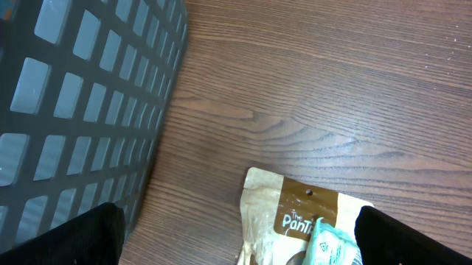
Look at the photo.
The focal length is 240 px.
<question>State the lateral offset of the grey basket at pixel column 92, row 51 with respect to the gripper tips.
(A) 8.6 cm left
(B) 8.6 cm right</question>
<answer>(A)</answer>
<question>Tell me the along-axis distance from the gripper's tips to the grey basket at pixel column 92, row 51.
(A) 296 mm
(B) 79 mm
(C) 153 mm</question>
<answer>(B)</answer>
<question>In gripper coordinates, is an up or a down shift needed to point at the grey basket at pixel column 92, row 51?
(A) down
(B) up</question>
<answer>(B)</answer>
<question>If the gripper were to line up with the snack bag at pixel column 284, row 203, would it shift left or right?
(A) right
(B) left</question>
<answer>(A)</answer>
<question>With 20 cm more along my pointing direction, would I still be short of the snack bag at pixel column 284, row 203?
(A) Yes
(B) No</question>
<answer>(B)</answer>
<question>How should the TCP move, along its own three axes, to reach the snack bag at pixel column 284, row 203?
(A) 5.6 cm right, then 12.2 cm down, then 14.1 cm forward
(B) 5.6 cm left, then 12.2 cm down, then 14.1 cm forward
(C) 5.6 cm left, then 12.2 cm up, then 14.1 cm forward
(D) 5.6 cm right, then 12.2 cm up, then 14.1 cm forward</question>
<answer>(A)</answer>
